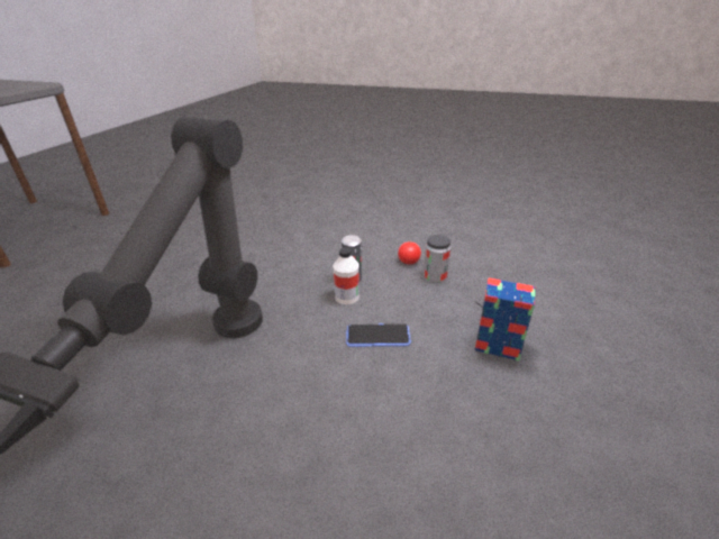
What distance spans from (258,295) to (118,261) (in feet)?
1.503

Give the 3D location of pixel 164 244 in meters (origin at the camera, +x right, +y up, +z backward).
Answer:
(-0.350, 0.045, -0.737)

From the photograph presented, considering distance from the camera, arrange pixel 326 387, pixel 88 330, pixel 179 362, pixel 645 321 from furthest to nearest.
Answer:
1. pixel 645 321
2. pixel 179 362
3. pixel 326 387
4. pixel 88 330

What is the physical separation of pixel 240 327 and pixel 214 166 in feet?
1.234

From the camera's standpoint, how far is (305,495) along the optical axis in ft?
2.193

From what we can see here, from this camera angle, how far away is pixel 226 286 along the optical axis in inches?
35.63

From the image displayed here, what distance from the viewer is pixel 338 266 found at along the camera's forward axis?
1.036m

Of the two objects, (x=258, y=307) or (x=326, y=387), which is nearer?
(x=326, y=387)

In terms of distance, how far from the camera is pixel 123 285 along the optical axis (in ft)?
2.200

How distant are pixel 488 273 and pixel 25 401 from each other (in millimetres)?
1061

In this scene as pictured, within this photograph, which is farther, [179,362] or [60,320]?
[179,362]

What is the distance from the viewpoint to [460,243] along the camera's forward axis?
1350mm

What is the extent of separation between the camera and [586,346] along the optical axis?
94.4 cm

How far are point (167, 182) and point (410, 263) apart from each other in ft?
2.317

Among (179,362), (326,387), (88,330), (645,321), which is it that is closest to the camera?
(88,330)

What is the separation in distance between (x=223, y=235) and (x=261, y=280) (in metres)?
0.335

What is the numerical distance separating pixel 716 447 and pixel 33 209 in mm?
2184

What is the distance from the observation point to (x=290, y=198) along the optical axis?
1676 mm

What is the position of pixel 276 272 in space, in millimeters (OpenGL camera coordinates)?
(-245, -8, -1220)

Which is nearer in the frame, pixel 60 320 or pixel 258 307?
pixel 60 320

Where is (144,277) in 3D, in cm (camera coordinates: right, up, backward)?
(-37.6, -1.5, -71.8)

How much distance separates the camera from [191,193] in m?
0.760

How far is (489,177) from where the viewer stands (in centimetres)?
183.4
